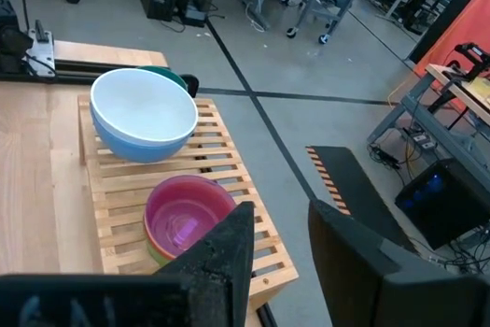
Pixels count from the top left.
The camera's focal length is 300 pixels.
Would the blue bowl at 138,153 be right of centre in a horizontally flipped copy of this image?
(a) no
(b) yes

b

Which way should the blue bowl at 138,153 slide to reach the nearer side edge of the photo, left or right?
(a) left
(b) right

a

